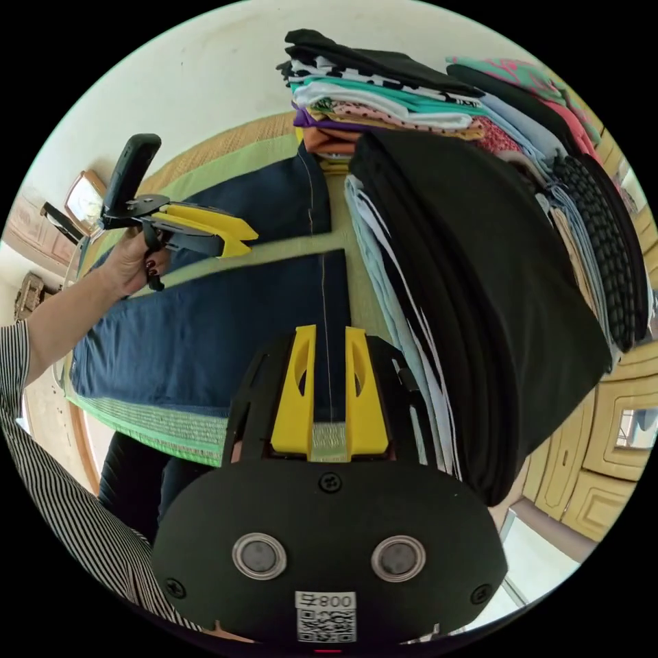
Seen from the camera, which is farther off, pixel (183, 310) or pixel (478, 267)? Pixel (183, 310)
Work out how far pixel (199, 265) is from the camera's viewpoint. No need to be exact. Around 37 cm
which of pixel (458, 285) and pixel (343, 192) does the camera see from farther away Pixel (343, 192)
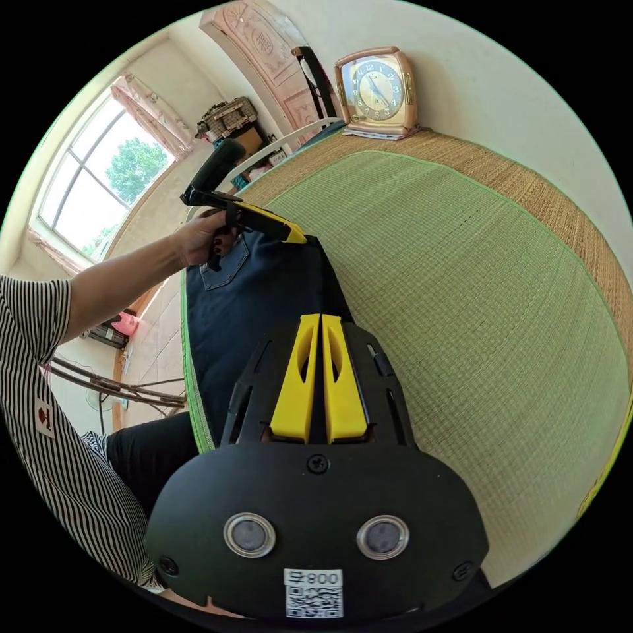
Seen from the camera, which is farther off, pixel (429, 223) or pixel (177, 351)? Pixel (177, 351)
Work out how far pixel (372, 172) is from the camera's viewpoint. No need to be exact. Around 44 cm
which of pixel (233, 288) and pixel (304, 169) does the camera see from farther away Pixel (304, 169)
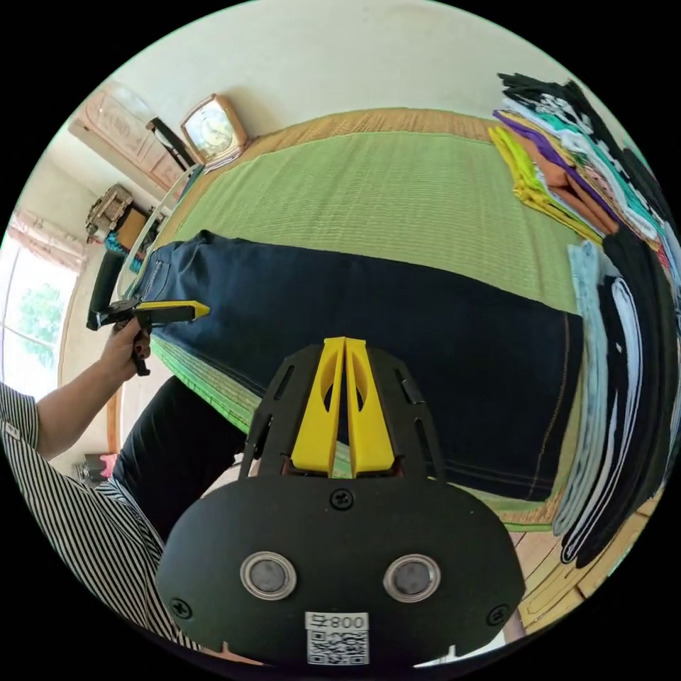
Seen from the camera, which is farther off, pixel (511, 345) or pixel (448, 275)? Pixel (448, 275)
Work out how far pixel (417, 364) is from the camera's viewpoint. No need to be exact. Around 27 cm
